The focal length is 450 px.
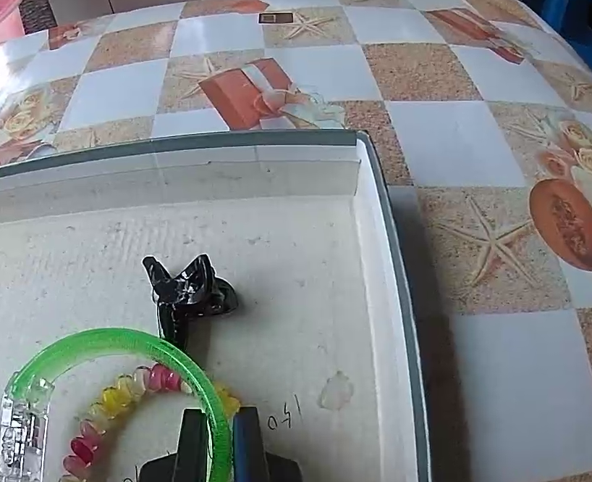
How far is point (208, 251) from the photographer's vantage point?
0.17 m

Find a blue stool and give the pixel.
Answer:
(577, 12)

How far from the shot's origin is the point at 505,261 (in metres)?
0.18

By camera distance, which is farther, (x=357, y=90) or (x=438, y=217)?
(x=357, y=90)

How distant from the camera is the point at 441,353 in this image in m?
0.15

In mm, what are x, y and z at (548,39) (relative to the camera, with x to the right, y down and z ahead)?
(224, -179, 312)

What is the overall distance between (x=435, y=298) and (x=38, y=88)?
292mm

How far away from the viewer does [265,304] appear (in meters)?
0.16

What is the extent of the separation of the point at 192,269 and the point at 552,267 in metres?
0.15

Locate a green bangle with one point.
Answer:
[111,341]

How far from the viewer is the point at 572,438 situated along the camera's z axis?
13.1 centimetres

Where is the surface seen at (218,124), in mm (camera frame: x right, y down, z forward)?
(-39, -63, 230)

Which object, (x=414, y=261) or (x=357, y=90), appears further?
(x=357, y=90)

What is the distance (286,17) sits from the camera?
31.0cm

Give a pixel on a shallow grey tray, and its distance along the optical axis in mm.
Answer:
[111, 157], 171 mm

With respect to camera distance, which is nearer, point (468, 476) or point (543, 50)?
point (468, 476)

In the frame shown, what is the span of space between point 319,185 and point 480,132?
106 millimetres

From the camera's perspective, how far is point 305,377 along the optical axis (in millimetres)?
144

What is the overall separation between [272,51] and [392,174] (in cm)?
13.0

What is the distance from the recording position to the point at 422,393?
0.11m
